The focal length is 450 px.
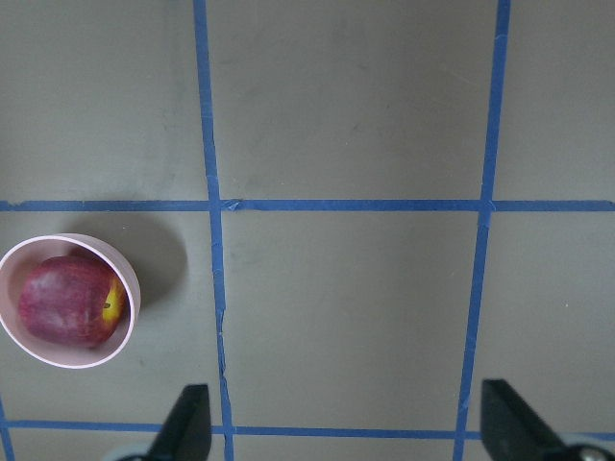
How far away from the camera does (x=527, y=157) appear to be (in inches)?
14.60

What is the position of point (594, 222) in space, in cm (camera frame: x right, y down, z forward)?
(24.6, -0.8, 38.4)

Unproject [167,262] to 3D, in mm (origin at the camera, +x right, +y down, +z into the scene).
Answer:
(-130, 28, 411)

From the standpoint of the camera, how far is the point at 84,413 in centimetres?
46.1

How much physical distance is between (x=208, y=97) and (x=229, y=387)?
277 millimetres

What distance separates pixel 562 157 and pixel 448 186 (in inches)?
3.76

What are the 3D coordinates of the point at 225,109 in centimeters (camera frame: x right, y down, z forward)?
(-6.9, -10.2, 37.0)

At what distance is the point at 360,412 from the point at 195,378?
168 millimetres

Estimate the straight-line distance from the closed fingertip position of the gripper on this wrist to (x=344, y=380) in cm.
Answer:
29.1

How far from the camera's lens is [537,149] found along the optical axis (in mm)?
369

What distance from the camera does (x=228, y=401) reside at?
0.45m

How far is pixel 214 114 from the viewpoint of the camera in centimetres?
37.2

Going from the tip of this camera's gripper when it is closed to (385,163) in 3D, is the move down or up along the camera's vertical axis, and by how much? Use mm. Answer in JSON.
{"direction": "up", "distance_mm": 116}

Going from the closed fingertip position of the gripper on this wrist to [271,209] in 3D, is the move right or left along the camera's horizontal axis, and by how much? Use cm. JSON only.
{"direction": "left", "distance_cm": 4.5}

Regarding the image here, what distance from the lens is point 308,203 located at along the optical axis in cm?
38.9

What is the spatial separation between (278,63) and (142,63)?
0.11 m

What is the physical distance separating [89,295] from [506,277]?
35.7cm

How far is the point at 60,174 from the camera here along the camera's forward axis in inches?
15.44

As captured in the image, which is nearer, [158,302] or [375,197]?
[375,197]

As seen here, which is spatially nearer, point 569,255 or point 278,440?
point 569,255

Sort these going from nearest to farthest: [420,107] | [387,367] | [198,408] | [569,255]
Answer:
[198,408] → [420,107] → [569,255] → [387,367]

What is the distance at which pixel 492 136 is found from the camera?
36.8 cm

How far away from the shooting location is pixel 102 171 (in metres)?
0.39

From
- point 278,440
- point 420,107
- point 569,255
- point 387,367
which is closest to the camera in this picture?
point 420,107

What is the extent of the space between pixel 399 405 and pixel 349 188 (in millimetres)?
224

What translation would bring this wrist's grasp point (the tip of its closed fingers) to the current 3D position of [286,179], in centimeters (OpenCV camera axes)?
(-3.1, -10.3, 22.4)

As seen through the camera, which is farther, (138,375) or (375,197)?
(138,375)
